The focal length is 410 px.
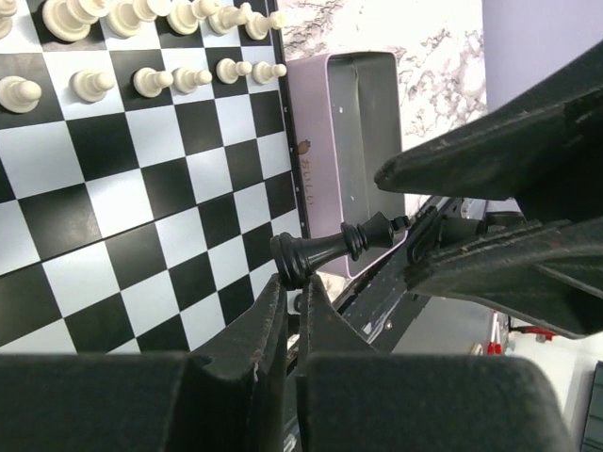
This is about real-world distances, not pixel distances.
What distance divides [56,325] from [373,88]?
1.090 ft

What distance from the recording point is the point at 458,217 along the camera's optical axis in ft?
2.169

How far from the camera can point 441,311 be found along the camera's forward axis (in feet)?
2.184

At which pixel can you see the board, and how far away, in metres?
[56, 201], 0.207 metres

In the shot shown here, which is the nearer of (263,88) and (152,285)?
(152,285)

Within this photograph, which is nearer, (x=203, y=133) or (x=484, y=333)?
(x=203, y=133)

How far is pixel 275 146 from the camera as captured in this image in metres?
0.319

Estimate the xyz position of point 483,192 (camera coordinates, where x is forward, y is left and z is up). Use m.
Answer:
(0.160, -0.073, 0.013)

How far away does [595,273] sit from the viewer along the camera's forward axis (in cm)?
12.8

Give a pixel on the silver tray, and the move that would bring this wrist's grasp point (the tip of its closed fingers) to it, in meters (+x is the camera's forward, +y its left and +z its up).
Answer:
[366,123], offset (0.271, -0.069, 0.126)

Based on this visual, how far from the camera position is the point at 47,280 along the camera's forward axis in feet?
0.680

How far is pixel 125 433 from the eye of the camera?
30 millimetres

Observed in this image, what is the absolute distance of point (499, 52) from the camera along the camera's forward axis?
0.712 metres

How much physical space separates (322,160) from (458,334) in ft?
1.839

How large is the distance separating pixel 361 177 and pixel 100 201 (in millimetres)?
278

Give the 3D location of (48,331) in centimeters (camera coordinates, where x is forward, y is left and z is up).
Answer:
(21.0, 12.9, -5.4)

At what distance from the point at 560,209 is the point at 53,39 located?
24.0 centimetres

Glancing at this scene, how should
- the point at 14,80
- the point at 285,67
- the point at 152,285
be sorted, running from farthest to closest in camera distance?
the point at 285,67
the point at 152,285
the point at 14,80

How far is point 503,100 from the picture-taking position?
74.5 centimetres
